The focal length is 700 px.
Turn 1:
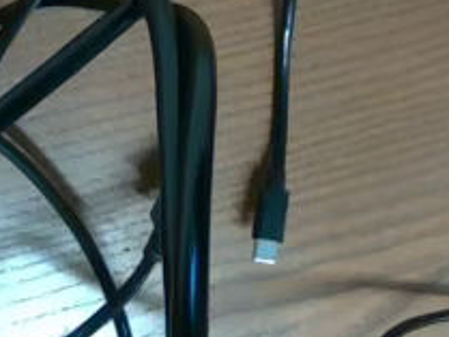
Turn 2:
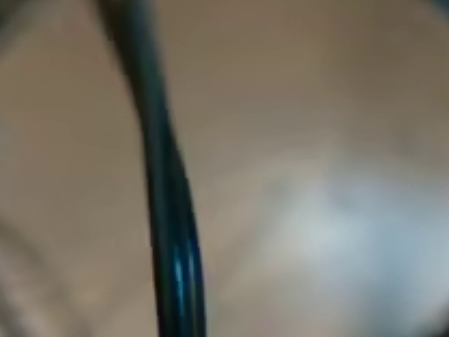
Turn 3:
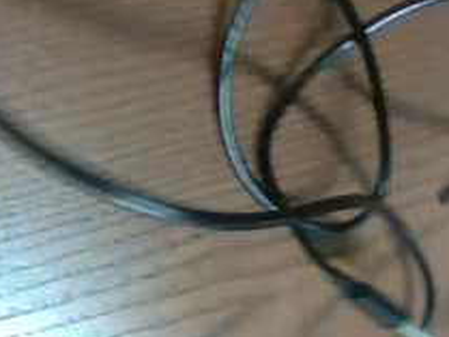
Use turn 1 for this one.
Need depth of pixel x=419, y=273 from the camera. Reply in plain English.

Pixel x=419, y=273 sits about 0.281 m away.

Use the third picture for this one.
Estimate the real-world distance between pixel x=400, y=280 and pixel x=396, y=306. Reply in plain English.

About 0.012 m apart.

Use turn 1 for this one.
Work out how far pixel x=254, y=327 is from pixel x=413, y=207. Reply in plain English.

Roughly 0.077 m in a straight line.

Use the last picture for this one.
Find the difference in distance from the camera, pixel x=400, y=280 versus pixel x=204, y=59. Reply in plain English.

Approximately 0.068 m.

